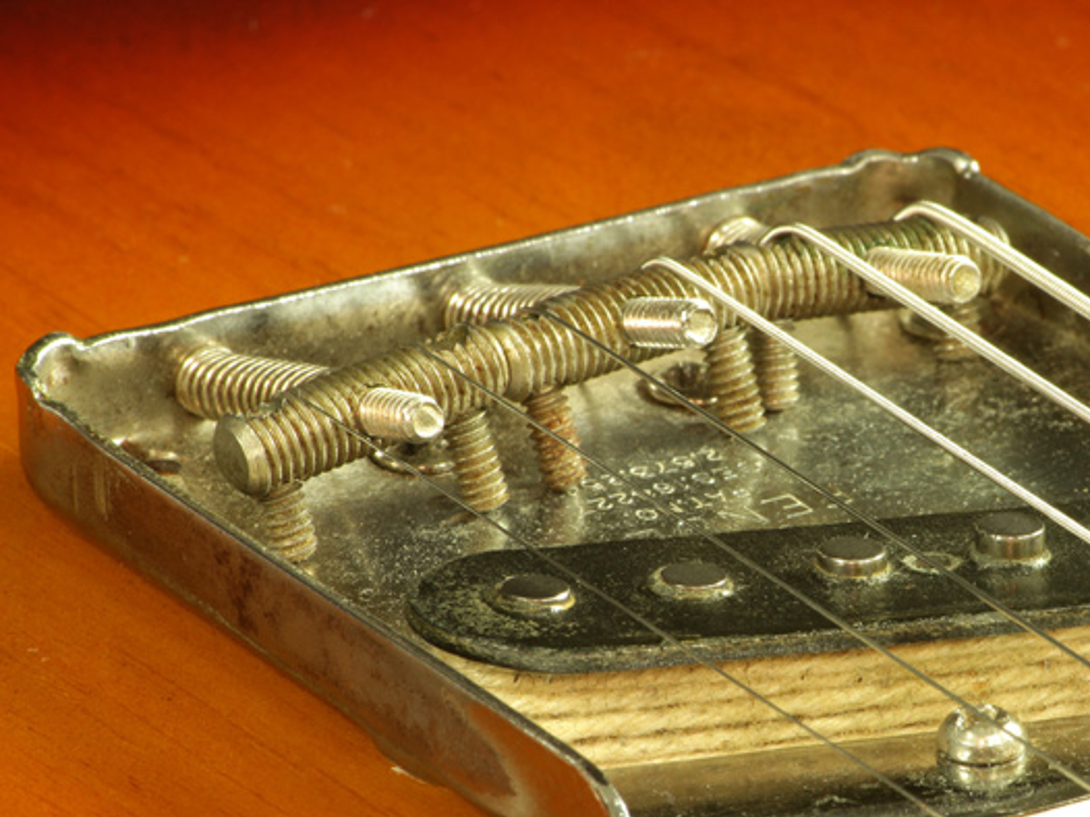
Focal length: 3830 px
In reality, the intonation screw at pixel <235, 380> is 0.5 centimeters wide.
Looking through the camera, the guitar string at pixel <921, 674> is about 24.3 centimeters away.
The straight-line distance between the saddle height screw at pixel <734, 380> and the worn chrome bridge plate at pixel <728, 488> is 1.1 centimeters.
